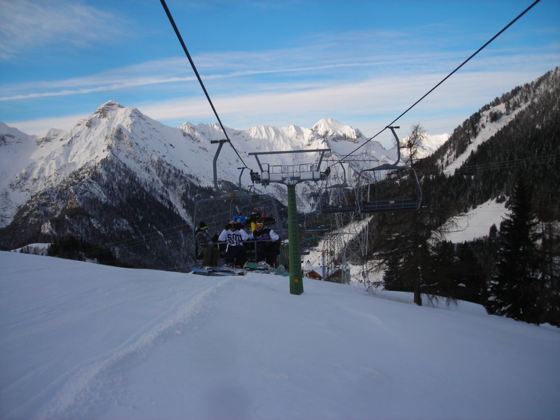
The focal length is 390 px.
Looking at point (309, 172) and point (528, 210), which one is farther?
point (528, 210)

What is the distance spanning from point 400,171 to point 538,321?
509 inches

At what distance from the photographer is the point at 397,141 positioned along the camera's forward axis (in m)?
12.6

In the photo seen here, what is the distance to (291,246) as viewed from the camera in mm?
9914

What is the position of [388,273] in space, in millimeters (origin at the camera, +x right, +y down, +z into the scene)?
(5416, 3152, 19469)

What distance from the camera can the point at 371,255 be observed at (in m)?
18.2

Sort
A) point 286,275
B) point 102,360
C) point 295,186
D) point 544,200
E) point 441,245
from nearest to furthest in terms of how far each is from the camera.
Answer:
point 102,360
point 295,186
point 286,275
point 441,245
point 544,200

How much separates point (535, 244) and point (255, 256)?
17.7 m

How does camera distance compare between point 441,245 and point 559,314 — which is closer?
point 441,245

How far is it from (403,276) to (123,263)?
49.0m

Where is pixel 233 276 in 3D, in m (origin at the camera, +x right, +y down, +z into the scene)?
(-1.28, 1.85, 10.84)

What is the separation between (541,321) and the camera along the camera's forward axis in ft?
72.6

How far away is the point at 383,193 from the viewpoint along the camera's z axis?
2158 cm

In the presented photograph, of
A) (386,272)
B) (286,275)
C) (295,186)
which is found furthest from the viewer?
(386,272)

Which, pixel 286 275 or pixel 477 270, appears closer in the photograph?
pixel 286 275

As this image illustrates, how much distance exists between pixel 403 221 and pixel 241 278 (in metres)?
9.75

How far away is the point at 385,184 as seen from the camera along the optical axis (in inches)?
1168

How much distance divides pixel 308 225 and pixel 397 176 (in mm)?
12301

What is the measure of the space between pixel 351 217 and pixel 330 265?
1162 centimetres

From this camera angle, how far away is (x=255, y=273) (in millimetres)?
13156

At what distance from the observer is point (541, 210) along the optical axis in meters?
22.7

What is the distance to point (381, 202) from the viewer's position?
553 inches

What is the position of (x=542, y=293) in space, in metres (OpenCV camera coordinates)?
(13.97, 4.47, 20.78)
